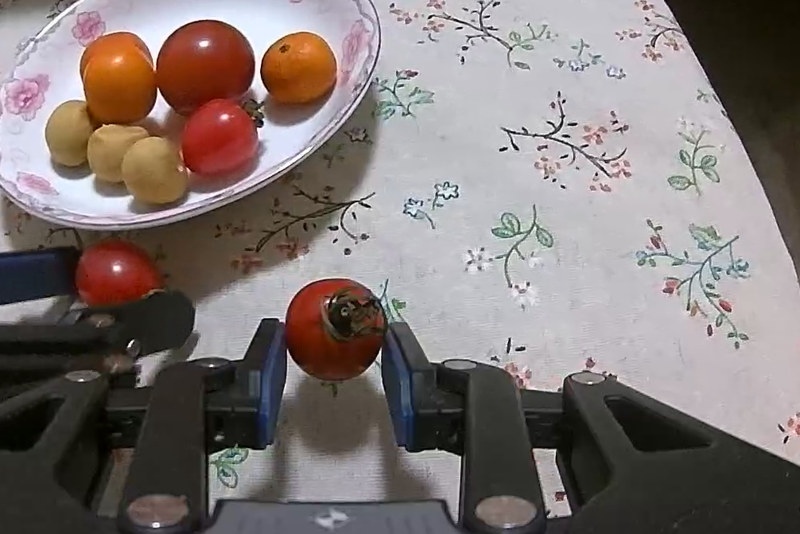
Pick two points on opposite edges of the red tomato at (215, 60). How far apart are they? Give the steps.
True span: about 4.2 cm
Edge pixels: (157, 78), (252, 49)
Span in the image = sqrt((252 - 157)^2 + (78 - 49)^2) = 99 px
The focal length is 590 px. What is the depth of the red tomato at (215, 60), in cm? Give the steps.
Depth = focal length * true span / span in the image = 590 * 4.2 / 99 = 25.0 cm
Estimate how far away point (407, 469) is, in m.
0.166
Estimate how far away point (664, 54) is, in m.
0.261
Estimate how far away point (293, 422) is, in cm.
18.0
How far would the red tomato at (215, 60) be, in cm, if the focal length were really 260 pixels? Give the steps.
Depth = focal length * true span / span in the image = 260 * 4.2 / 99 = 11.0 cm
